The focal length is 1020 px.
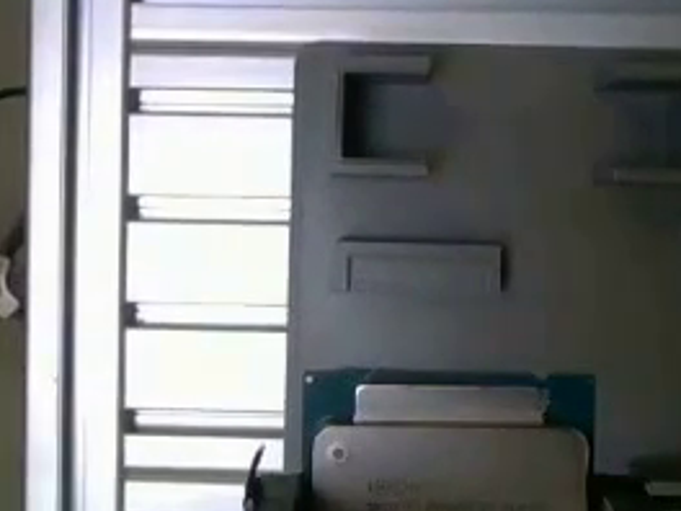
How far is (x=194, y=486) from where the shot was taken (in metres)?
0.386

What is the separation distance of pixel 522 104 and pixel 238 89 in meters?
0.103

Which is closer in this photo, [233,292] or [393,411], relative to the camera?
[393,411]

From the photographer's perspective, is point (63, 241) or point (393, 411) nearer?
point (393, 411)

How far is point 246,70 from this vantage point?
373 mm

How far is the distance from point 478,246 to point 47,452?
0.581 feet

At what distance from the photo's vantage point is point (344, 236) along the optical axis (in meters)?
0.368

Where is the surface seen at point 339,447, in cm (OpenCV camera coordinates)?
(0.0, 2.9, 15.8)

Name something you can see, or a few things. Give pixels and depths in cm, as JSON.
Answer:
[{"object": "grey tray", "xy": [548, 341], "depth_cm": 36.9}]

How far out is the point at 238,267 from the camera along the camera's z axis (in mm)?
379

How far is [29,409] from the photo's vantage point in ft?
1.262

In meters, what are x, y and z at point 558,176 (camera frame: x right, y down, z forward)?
(0.078, -0.028, 0.364)

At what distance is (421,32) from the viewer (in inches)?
14.49

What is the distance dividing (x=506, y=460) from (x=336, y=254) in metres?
0.209

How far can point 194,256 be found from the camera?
1.245 feet

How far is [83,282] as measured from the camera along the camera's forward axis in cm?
38.3

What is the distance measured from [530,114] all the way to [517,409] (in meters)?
0.216

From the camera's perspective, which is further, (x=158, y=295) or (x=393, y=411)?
(x=158, y=295)
